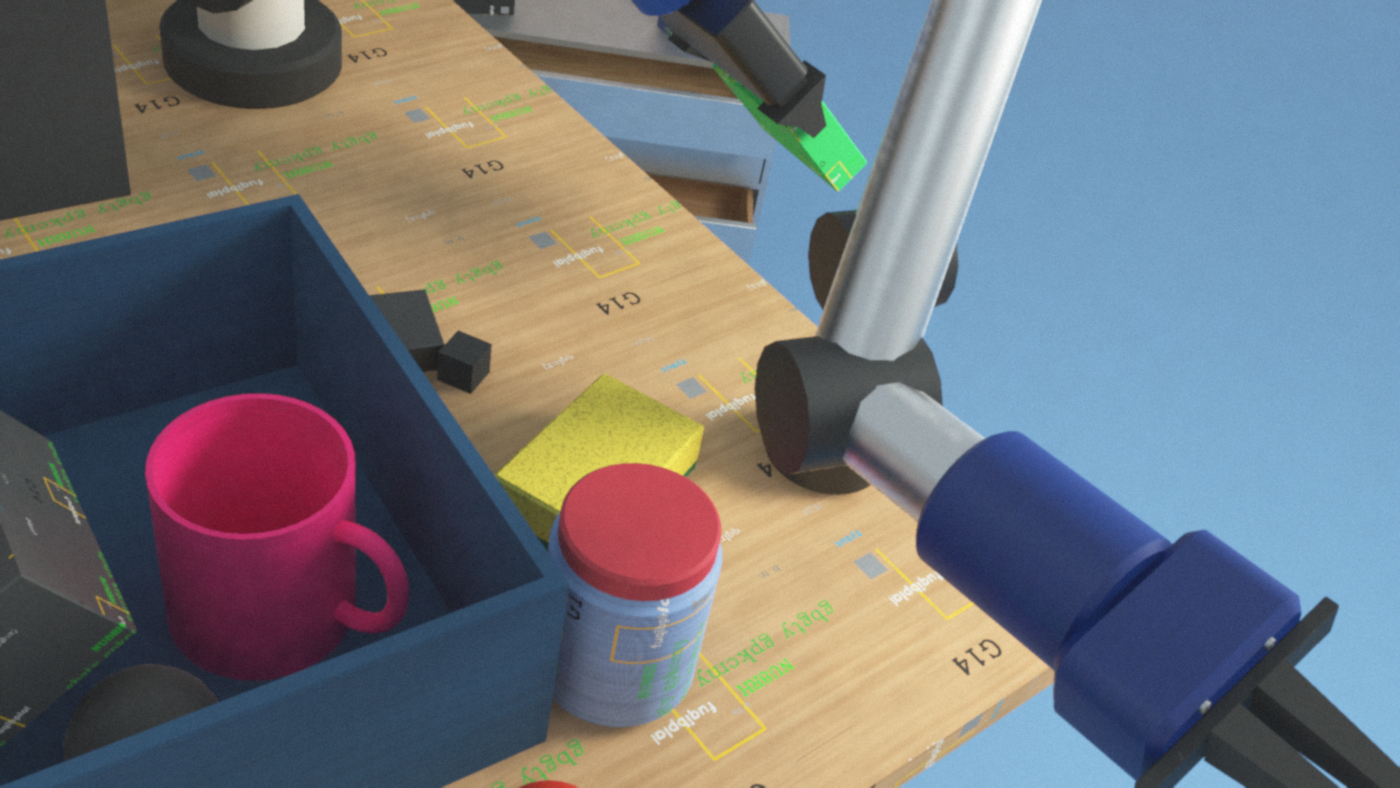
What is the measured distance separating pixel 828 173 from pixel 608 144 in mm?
236

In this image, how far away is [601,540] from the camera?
661 mm

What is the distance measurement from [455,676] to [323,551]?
3.67 inches

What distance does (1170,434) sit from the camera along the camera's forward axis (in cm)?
236.7

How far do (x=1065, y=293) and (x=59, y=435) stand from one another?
6.788 ft

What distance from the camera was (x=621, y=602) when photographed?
0.658 metres

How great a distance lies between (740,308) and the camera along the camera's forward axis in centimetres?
97.5

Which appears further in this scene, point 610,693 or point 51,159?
point 51,159

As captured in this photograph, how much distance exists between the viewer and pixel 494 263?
97.0 cm

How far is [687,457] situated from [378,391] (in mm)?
182

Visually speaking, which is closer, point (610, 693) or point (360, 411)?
point (610, 693)

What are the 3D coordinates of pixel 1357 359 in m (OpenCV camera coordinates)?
(1.160, -0.061, 2.594)

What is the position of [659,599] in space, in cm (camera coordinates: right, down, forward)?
(-1.8, 9.2, 65.7)

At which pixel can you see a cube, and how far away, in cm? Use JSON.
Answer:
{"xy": [464, 362], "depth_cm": 86.2}

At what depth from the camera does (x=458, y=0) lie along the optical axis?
79.36 inches

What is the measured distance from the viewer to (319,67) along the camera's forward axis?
3.479 feet

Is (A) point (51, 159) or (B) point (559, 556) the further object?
(A) point (51, 159)

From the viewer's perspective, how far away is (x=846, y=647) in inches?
30.78
